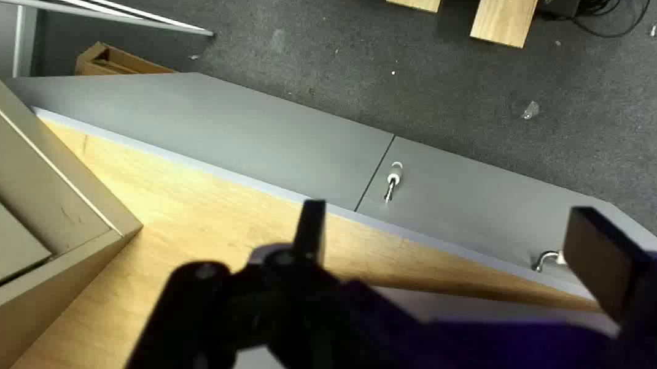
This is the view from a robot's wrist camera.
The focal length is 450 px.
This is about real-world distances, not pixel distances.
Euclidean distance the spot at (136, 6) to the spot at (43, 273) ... 1.43 m
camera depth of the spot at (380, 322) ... 0.09 m
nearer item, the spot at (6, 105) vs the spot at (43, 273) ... The spot at (43, 273)
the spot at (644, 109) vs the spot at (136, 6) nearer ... The spot at (644, 109)
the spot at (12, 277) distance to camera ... 0.44 m
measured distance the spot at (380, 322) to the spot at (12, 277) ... 0.47 m
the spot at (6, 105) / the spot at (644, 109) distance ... 1.56 m
